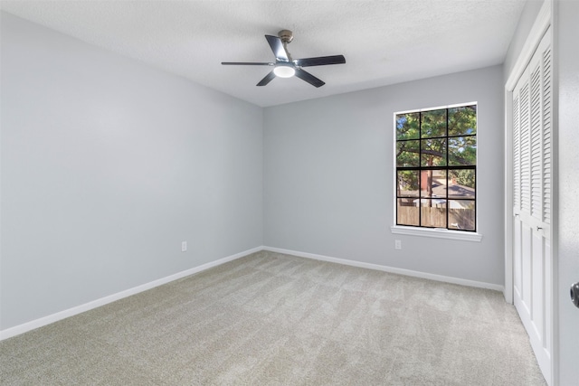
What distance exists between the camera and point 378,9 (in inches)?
82.6

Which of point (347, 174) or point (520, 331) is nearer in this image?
point (520, 331)

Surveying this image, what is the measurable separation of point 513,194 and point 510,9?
163 cm

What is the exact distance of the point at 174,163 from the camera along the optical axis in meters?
3.43

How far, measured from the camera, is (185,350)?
2020 millimetres

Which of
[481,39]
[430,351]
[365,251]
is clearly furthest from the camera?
[365,251]

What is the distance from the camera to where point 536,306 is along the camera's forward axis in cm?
197

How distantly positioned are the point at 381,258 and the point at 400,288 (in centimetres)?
68

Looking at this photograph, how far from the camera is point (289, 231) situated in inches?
183

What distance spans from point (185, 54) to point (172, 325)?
2.65 meters

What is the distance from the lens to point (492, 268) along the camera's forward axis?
3119mm

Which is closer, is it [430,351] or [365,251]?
[430,351]

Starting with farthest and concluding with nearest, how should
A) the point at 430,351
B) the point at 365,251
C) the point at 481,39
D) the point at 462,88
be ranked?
the point at 365,251
the point at 462,88
the point at 481,39
the point at 430,351

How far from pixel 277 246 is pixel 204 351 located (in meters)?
2.82

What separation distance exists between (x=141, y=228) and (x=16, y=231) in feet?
3.42

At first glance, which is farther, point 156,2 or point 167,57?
point 167,57

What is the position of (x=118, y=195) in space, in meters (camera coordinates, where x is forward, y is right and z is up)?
(2.88, -1.81, -0.03)

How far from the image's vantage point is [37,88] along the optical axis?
2305mm

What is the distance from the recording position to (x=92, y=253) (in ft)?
8.83

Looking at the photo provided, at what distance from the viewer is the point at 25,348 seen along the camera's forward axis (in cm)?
204

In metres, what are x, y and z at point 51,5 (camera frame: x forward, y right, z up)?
(2.07, -1.81, 1.42)

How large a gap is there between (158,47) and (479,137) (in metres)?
3.60

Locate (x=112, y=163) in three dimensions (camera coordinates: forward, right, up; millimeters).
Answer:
(2818, -1828, 309)
